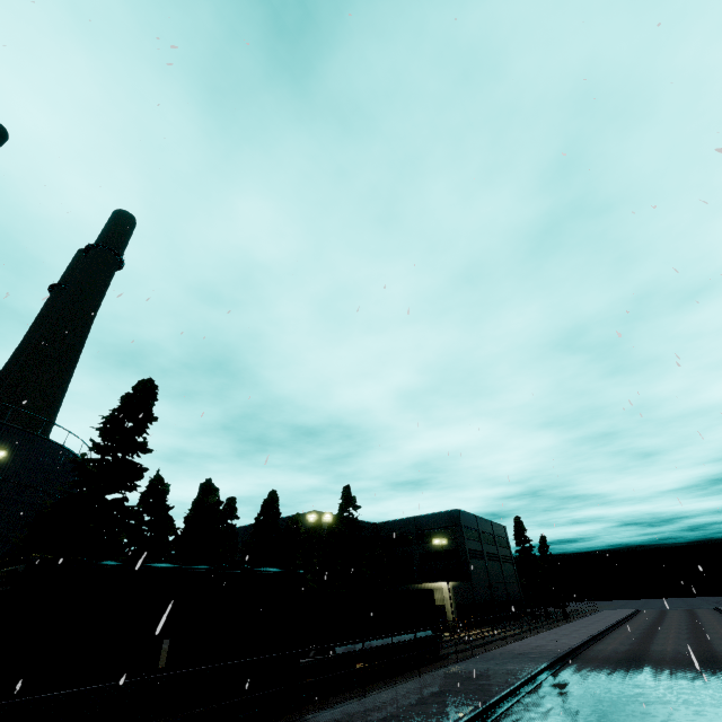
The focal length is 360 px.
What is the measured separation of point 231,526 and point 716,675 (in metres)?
50.9

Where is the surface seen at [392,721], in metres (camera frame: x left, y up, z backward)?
(-1.10, -12.75, -12.77)

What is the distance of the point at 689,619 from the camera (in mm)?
45688

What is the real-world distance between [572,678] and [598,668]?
3621 millimetres

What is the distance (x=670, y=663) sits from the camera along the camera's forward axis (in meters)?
21.0

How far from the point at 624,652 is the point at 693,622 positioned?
29047 mm

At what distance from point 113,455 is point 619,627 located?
5454cm

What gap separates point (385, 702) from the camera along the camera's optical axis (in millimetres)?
15227

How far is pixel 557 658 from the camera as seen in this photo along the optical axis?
23.0 m

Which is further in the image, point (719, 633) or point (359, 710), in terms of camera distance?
point (719, 633)

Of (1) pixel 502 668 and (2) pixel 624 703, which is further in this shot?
(1) pixel 502 668

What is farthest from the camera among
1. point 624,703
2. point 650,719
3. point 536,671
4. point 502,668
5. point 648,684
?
point 502,668

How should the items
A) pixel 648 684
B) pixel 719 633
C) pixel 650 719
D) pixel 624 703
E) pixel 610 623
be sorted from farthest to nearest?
1. pixel 610 623
2. pixel 719 633
3. pixel 648 684
4. pixel 624 703
5. pixel 650 719

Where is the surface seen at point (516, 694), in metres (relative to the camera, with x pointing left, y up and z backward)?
(-6.96, -14.95, -16.19)

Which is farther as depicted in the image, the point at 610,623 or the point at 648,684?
the point at 610,623

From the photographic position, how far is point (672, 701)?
47.0 feet

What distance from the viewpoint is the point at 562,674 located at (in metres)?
20.0

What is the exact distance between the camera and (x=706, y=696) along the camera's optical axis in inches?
577

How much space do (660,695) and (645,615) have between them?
58089mm

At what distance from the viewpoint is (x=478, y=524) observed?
6253 centimetres

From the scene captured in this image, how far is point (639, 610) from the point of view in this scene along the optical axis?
6612cm

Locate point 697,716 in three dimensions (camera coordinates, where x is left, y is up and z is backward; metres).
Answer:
(-11.64, -12.30, -12.48)

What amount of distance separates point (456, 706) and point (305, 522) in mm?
43218
